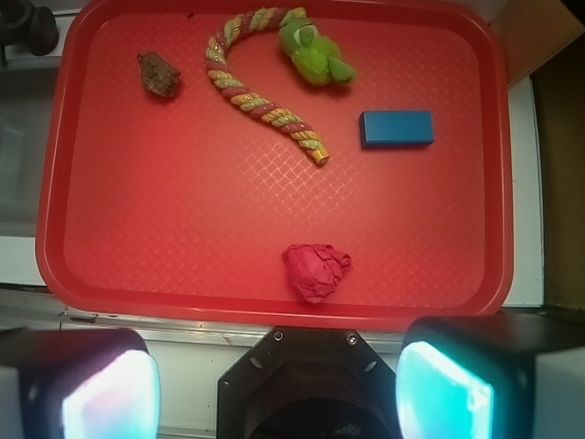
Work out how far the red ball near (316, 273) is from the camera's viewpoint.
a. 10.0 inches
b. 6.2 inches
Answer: a.
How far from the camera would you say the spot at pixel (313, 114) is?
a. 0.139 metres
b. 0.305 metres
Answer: b.
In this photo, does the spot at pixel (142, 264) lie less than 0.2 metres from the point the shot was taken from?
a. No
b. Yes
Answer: a.
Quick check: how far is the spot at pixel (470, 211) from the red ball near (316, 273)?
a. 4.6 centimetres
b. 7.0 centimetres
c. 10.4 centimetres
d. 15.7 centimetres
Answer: d.
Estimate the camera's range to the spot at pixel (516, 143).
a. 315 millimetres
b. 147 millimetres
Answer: a.
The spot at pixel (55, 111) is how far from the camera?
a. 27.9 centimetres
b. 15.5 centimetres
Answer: a.
